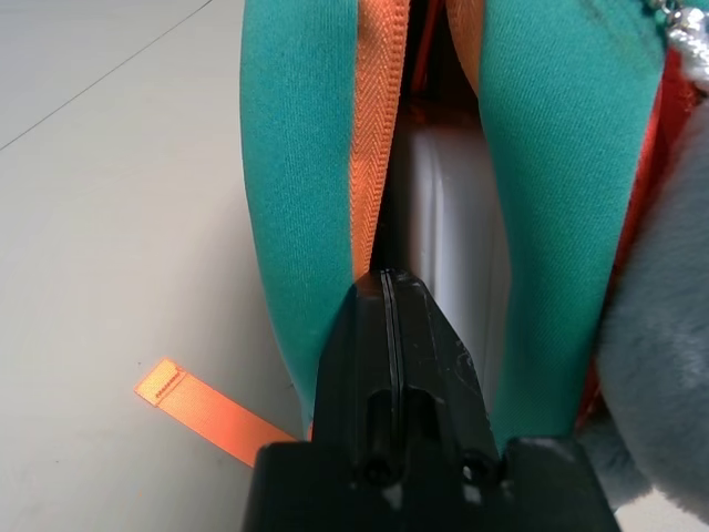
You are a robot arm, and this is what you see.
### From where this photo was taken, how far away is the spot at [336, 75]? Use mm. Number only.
88

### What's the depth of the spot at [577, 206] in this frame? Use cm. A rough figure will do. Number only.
9

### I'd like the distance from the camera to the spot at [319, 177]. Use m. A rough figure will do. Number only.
0.09

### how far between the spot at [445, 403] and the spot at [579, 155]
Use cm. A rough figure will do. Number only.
6

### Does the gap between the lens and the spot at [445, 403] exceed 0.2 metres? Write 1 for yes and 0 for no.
0

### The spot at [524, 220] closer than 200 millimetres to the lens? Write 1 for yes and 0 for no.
1

